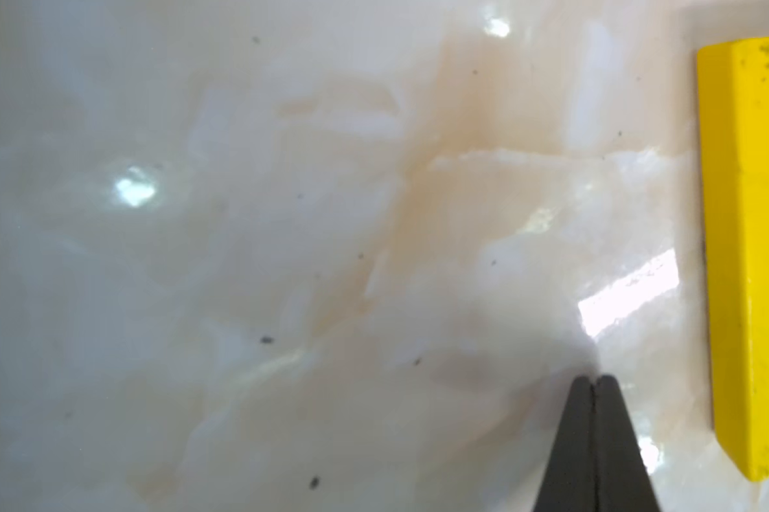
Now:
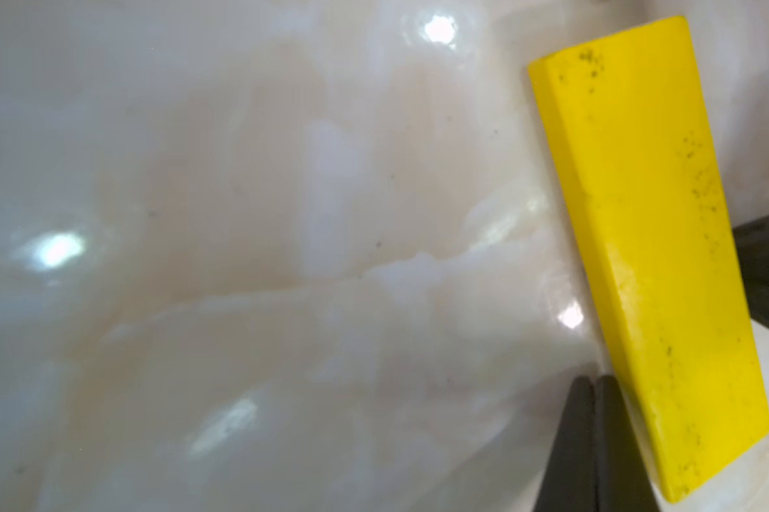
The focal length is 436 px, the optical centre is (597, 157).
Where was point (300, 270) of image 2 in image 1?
[562, 142]
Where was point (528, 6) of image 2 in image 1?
out of view
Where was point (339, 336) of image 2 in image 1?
[580, 205]
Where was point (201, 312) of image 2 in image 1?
[493, 161]
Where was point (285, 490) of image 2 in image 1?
[522, 325]
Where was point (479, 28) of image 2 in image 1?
out of view
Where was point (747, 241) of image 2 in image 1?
moved
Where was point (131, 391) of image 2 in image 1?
[438, 213]
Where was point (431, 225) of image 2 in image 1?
[658, 126]
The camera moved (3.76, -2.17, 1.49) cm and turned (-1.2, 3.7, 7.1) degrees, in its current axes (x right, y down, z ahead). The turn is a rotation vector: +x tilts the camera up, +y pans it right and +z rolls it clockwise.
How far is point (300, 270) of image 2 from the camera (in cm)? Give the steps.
In image 1: (562, 142)
Lens distortion: small
With the camera's turn undone = (562, 142) rotated by (1.2, -3.7, -7.1) degrees = (531, 139)
Parallax in x = 531 - 300 = 231 px
Pixels from centre = 531 - 597 = -66 px
Depth = (focal length * move right - pixels from centre * move ahead) / parallax = (436 * 3.76 - (-66) * 1.49) / 231 = (1639.36 - (-98.34)) / 231 = 1737.7 / 231 = 7.5 cm
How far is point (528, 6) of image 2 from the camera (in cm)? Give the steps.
In image 1: out of view, so can't triangulate
Depth: about 8.6 cm
